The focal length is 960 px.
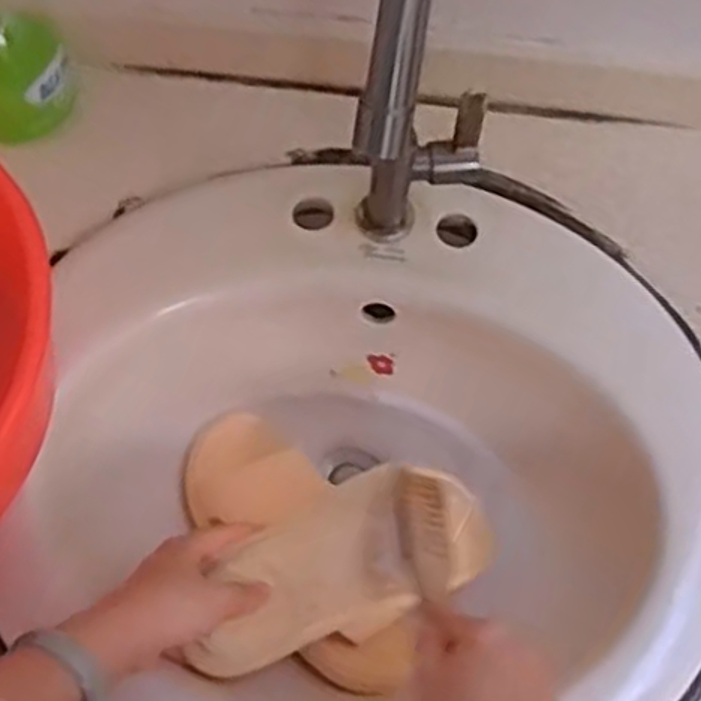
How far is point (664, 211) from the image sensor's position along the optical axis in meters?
0.727

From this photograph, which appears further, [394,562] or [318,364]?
[318,364]

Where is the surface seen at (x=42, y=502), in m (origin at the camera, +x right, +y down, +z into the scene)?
(-0.194, 0.096, 0.598)

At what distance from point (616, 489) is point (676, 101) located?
1.008 feet

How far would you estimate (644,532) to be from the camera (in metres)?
0.614

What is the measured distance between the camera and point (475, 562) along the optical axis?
0.672m

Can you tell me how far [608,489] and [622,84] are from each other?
0.307 meters

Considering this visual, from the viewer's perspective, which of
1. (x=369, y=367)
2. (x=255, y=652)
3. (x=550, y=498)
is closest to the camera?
(x=255, y=652)

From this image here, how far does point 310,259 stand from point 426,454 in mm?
172

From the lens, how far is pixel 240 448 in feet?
2.373

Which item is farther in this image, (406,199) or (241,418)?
(241,418)

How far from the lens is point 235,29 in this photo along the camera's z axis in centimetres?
74.0

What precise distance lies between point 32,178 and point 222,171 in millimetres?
141

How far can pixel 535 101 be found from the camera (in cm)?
74.6

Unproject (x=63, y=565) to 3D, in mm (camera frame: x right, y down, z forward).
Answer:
(-183, 138, 603)

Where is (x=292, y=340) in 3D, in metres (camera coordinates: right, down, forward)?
(-0.044, -0.006, 0.721)

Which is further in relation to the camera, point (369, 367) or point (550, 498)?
point (369, 367)

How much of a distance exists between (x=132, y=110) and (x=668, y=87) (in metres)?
0.405

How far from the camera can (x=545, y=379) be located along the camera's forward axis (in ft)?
2.214

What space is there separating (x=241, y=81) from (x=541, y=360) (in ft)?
1.066

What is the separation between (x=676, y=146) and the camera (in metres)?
0.756

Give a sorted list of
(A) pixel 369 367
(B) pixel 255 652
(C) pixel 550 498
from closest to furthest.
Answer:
(B) pixel 255 652 → (C) pixel 550 498 → (A) pixel 369 367

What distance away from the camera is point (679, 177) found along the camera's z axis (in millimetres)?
743
